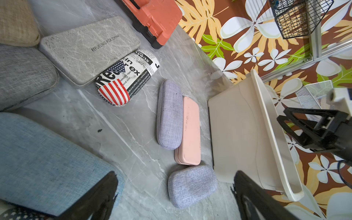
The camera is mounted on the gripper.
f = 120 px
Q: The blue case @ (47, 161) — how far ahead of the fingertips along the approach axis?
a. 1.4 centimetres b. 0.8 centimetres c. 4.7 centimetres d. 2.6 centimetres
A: d. 2.6 centimetres
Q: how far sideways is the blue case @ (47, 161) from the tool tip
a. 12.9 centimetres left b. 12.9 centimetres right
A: a. 12.9 centimetres left
